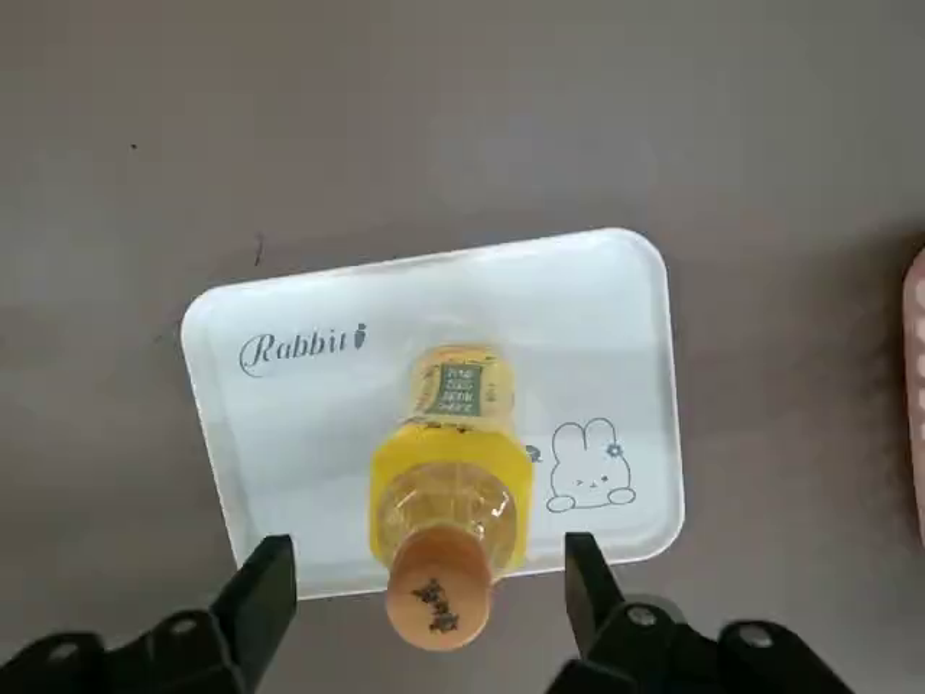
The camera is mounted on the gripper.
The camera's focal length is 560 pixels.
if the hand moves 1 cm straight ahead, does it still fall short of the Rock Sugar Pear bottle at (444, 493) Yes
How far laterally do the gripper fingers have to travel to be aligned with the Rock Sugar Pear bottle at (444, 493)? Right: 0.2 cm
